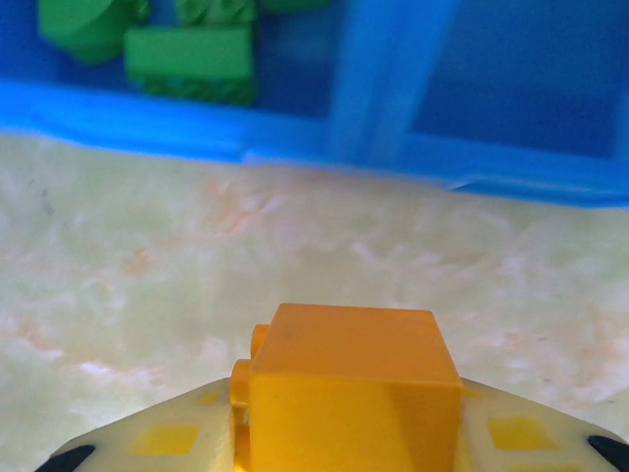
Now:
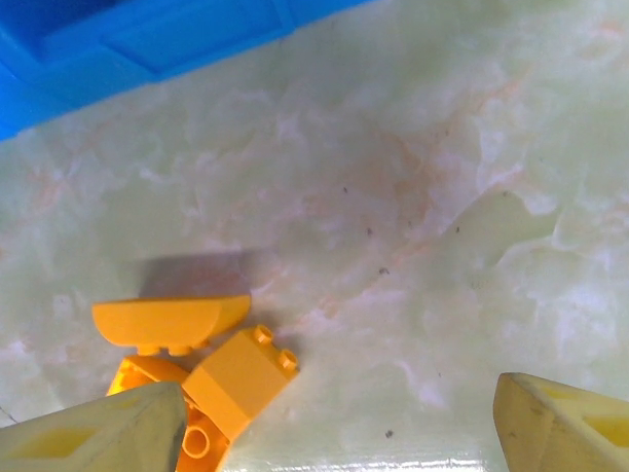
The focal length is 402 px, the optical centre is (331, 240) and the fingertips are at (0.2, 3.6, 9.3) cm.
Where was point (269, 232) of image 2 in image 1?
[465, 352]
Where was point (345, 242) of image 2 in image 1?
[526, 382]
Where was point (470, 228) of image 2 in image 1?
[621, 403]
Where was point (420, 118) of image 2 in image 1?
[621, 303]
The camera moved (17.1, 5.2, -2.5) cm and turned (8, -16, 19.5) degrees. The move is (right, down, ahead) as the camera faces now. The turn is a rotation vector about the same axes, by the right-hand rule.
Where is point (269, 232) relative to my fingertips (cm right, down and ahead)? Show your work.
In image 1: (465, 352)
Lens distortion: small
Without the rotation = (465, 352) rotated by (-8, 16, -19.5) degrees = (665, 354)
Parallax in x = 665 − 269 = 396 px
Pixels from centre = 665 − 331 = 334 px
Depth = (focal length × move right − pixels from centre × move ahead) ÷ parallax = (402 × 17.1 − 334 × (-2.5)) ÷ 396 = (6874.2 − (-835)) ÷ 396 = 7709.2 ÷ 396 = 19.5 cm
Right of the camera = (x − centre x) × depth ÷ focal length = (269 − 331) × 19.5 ÷ 402 = -3.0 cm
Down from the camera = (y − centre y) × depth ÷ focal length = (232 − 240) × 19.5 ÷ 402 = -0.4 cm
From the fingertips = (right, down, depth) − fingertips = (-3.0, -0.4, 19.5) − (0.2, 3.6, 9.3) = (-3.2, -4.0, 10.2) cm
Between the fingers? no
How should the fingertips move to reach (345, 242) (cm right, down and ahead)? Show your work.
In image 1: (526, 382)
Lens distortion: small
Without the rotation = (526, 382) rotated by (-8, 16, -19.5) degrees = (771, 370)
Parallax in x = 771 − 345 = 426 px
Pixels from centre = 771 − 331 = 440 px
Depth = (focal length × move right − pixels from centre × move ahead) ÷ parallax = (402 × 17.1 − 440 × (-2.5)) ÷ 426 = (6874.2 − (-1100)) ÷ 426 = 7974.2 ÷ 426 = 18.7 cm
Right of the camera = (x − centre x) × depth ÷ focal length = (345 − 331) × 18.7 ÷ 402 = 0.7 cm
Down from the camera = (y − centre y) × depth ÷ focal length = (242 − 240) × 18.7 ÷ 402 = 0.1 cm
From the fingertips = (right, down, depth) − fingertips = (0.7, 0.1, 18.7) − (0.2, 3.6, 9.3) = (0.5, -3.5, 9.4) cm
Between the fingers? no
